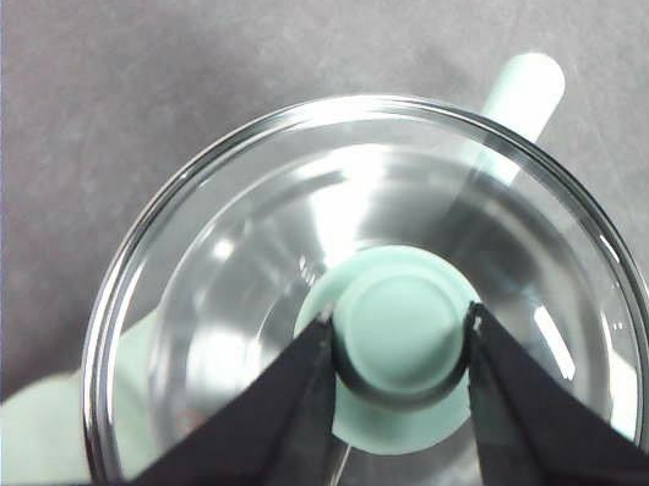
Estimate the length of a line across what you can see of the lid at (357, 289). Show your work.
Actual size: about 15.2 cm
Endpoints: (102, 289), (644, 289)
Size in the image = 644 - 102 = 542 px
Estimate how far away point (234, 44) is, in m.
0.394
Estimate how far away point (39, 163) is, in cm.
35.2
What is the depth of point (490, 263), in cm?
18.9
